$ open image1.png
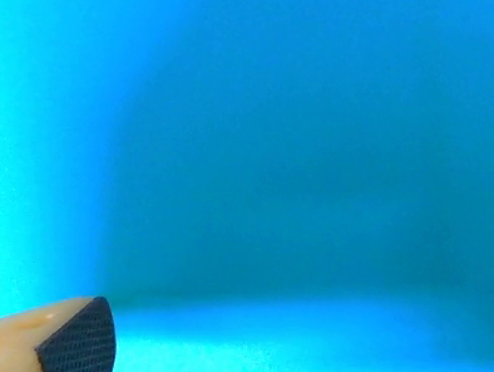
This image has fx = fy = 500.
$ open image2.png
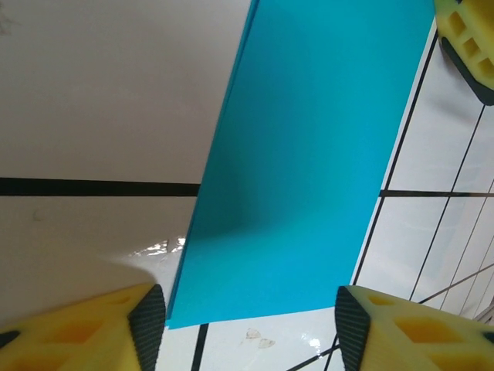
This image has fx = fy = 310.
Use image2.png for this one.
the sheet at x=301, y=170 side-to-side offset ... Right: 1.9 cm
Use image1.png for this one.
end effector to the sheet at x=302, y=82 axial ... 2.3 cm
